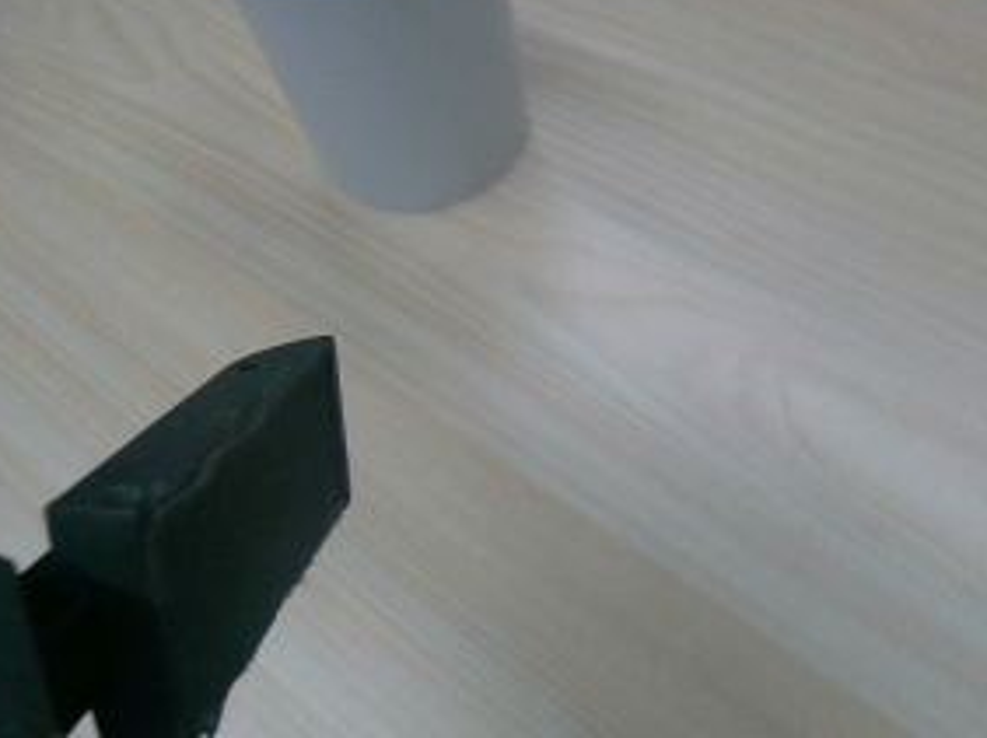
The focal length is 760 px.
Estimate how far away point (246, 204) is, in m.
0.28
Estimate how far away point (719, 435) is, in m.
0.23
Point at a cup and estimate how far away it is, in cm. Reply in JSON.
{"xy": [369, 47], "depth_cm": 21.5}
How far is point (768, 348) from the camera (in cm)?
24.4
